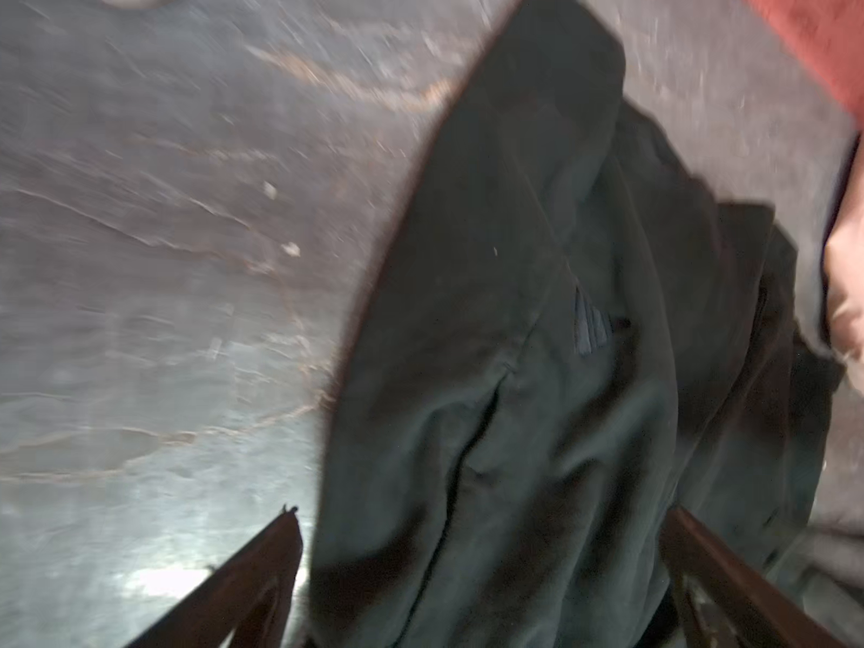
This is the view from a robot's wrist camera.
fingertips to the black cloth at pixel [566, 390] (mm) = 156
